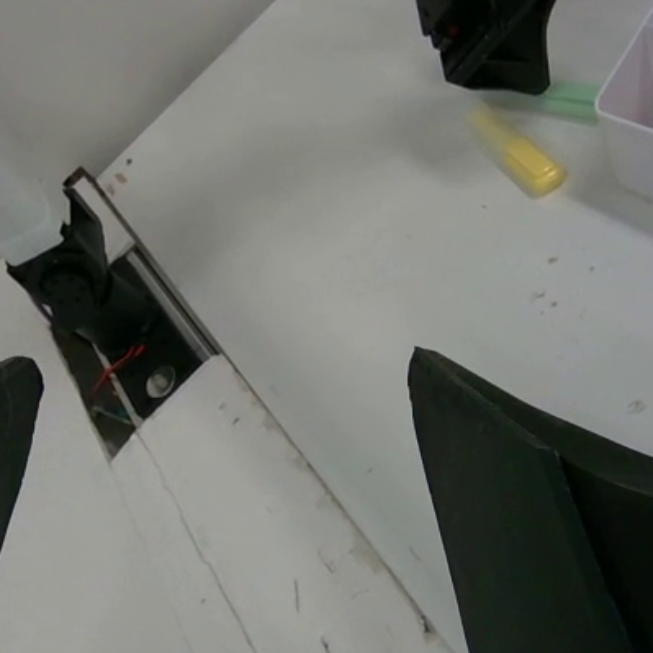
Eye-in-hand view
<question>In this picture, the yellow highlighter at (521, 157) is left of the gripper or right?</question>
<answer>right</answer>
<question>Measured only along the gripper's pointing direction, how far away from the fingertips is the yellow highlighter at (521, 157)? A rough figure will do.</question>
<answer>11 inches</answer>
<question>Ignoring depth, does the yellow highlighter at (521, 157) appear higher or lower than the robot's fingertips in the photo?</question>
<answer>higher</answer>
